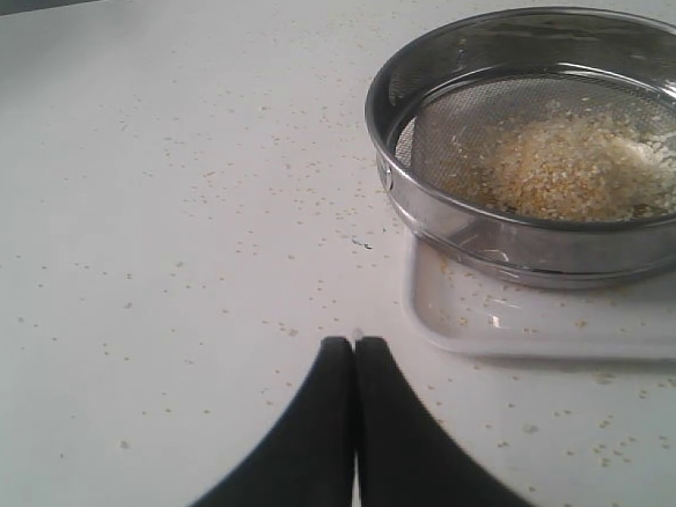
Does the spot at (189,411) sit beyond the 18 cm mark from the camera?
yes
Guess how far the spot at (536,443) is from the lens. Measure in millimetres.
I'd estimate 236 mm.
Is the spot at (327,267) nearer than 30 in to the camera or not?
yes
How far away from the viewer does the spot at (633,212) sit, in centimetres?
Depth: 28.6 cm.
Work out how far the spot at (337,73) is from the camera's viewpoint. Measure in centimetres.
About 46.7 cm from the camera.
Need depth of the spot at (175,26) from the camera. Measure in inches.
Close to 23.0 in.
